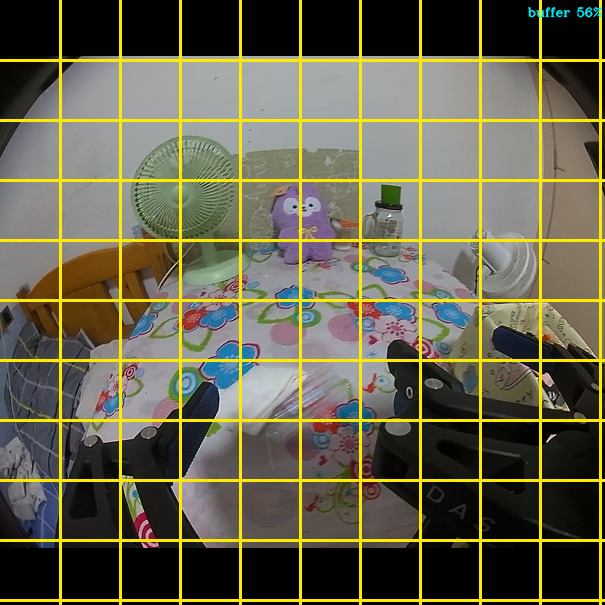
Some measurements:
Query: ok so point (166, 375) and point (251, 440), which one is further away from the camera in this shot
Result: point (166, 375)
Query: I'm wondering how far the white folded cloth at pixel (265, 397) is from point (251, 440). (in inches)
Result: 2.0
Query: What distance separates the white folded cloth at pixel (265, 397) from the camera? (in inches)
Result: 8.1
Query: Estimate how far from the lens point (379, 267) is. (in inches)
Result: 20.0
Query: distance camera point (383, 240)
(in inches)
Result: 21.1
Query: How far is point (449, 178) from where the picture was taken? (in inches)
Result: 22.3
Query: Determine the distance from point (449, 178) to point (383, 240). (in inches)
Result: 16.1
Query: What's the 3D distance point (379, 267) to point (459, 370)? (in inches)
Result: 13.1
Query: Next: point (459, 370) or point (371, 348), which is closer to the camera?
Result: point (459, 370)
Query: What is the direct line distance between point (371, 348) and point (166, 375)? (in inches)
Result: 11.1
